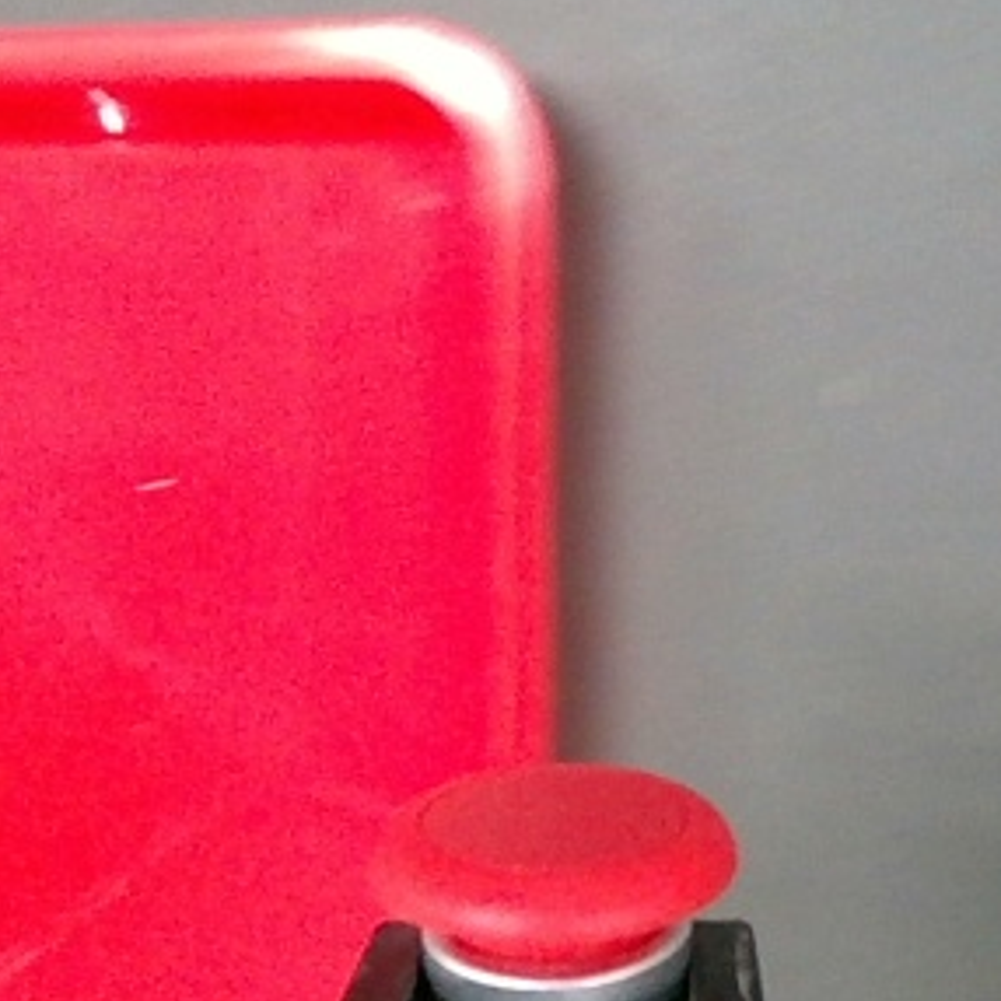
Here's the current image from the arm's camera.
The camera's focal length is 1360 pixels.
- Right or left: which way would the red tray near <99, 372> need to move to be horizontally centred in the frame?
- Right
- Is the red-capped button near <551, 873> less than 2.4 inches in width?
- Yes
- which direction in depth does the red-capped button near <551, 873> travel to get to the red tray near <99, 372>: farther from the camera or closer to it?
- Farther
- To get to the red-capped button near <551, 873>, what vertical direction in the photo does the red tray near <99, 372> need to move in?
- Down
- Which direction, right or left, gets the red-capped button near <551, 873> over to the red tray near <99, 372>?
- Left
